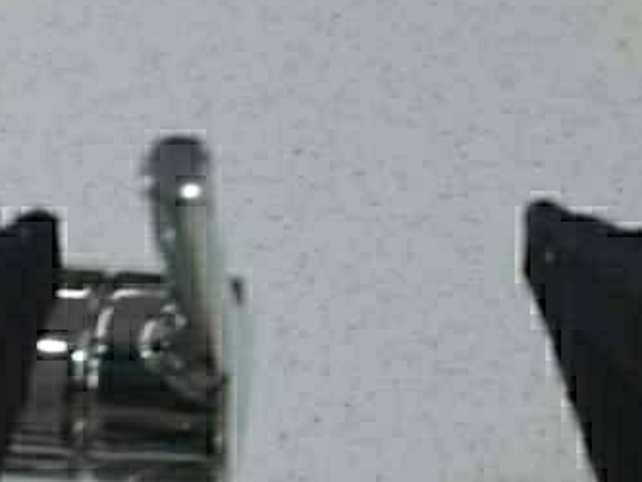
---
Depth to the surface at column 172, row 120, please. 48 cm
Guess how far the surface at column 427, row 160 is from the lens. 48 cm
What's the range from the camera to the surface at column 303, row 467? 41 cm
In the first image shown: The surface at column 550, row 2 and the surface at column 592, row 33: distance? 2 cm
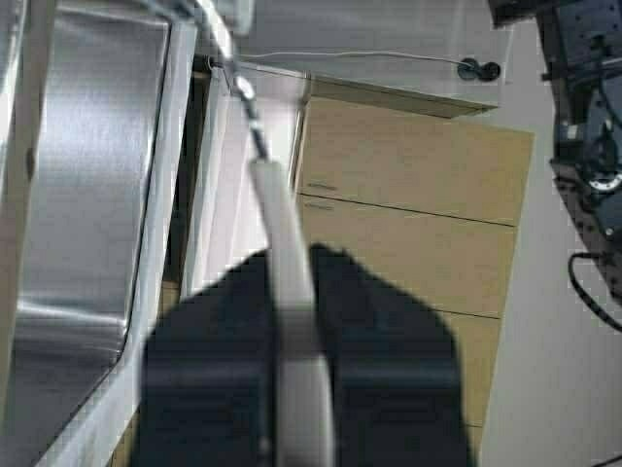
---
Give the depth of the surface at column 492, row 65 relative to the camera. 194 cm
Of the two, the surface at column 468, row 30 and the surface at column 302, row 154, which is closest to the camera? the surface at column 468, row 30
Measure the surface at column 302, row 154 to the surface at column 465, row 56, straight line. 64 cm
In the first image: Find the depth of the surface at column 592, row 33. 51 cm
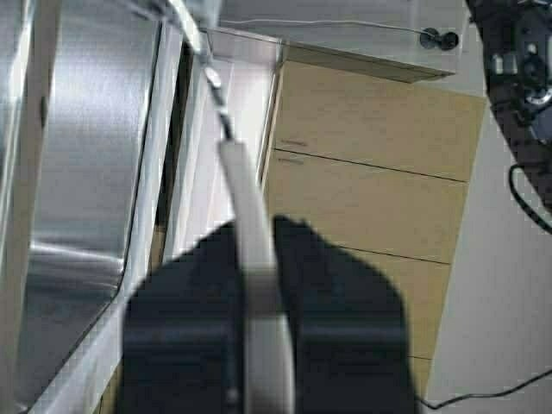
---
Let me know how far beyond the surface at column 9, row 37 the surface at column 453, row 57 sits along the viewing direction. 163 cm
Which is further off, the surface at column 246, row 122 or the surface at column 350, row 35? the surface at column 246, row 122
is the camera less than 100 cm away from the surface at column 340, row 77 no
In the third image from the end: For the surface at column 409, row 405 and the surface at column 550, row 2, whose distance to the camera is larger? the surface at column 550, row 2
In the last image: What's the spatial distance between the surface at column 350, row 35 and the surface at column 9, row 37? 170 cm
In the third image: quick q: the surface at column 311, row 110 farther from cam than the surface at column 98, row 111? yes
